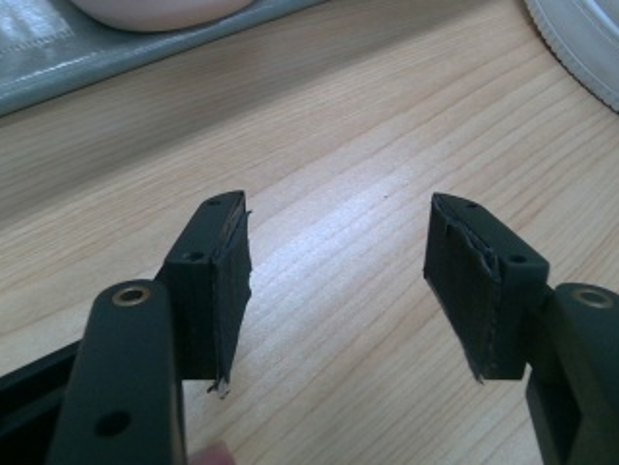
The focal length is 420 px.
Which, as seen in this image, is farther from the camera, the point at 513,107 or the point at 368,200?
the point at 513,107

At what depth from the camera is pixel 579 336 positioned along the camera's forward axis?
2.50 inches

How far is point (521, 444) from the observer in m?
0.135

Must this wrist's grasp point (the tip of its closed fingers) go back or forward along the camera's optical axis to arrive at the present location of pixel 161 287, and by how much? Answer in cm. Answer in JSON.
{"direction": "back", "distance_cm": 3.4}

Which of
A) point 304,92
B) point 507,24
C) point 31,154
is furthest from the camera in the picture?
point 507,24

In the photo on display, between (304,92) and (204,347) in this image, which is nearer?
(204,347)

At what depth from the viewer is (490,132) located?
0.658 ft

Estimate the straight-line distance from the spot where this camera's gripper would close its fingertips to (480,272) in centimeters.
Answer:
4.0

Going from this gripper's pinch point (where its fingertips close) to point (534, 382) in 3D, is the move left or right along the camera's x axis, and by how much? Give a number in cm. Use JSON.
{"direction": "right", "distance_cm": 3.6}

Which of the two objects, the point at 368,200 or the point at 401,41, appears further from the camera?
the point at 401,41

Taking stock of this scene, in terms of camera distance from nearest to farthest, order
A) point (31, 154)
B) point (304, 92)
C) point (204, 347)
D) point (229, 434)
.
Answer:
point (204, 347), point (229, 434), point (31, 154), point (304, 92)

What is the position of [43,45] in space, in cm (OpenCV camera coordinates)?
(-11.0, -7.7, 17.3)

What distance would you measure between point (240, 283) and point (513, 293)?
0.055 meters

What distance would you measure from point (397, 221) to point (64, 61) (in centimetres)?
14.9

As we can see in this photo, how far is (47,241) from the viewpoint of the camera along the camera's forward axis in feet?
0.457

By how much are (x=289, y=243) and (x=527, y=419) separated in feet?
0.330

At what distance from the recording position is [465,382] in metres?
0.141

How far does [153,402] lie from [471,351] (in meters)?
0.066

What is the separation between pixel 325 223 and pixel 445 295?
68 millimetres

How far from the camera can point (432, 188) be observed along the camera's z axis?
17.8 centimetres

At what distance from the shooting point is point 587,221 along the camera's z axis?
0.607ft

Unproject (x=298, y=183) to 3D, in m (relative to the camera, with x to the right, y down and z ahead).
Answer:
(-0.004, -0.020, 0.168)

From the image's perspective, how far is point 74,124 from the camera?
16.2 cm

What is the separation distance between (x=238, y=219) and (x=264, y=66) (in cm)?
12.5

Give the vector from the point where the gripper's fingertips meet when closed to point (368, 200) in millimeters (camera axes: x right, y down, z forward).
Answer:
(19, -8, 62)

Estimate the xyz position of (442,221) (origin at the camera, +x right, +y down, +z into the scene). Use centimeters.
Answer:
(3.2, -0.3, 10.1)

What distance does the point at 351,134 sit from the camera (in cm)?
18.4
